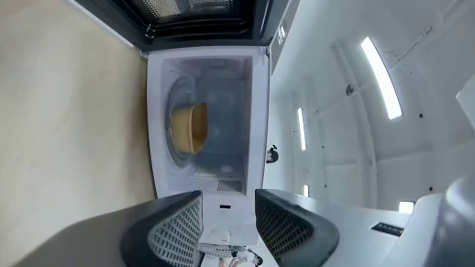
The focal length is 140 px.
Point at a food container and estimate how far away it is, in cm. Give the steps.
Position in the image: (189, 129)
Edge pixels: (188, 105), (188, 152)
Apparent size = 152 - 105 = 47 px
True size: about 10.2 cm
Depth = focal length * true size / apparent size = 140 * 10.2 / 47 = 30.4 cm
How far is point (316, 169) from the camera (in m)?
3.511
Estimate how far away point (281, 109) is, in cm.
494.3
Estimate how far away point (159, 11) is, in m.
0.147
